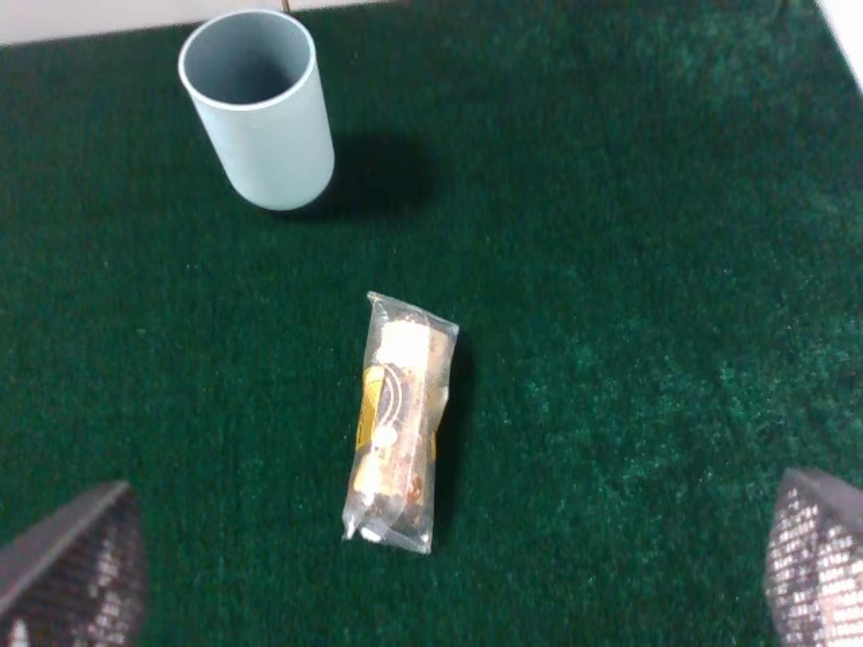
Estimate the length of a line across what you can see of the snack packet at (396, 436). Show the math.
Real span ≈ 12.7 cm
Opposite edges: (384, 541), (413, 306)
Span in pixels = √((413 - 384)² + (541 - 306)²) = 237 px
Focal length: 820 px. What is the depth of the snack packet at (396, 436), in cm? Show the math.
Distance from the camera = focal length × real span / span in pixels = 820 × 12.7 / 237 = 43.9 cm
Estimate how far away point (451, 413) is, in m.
0.46
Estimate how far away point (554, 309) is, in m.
0.49
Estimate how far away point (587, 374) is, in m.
0.47
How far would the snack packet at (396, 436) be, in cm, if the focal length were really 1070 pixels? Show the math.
Distance from the camera = focal length × real span / span in pixels = 1070 × 12.7 / 237 = 57.3 cm
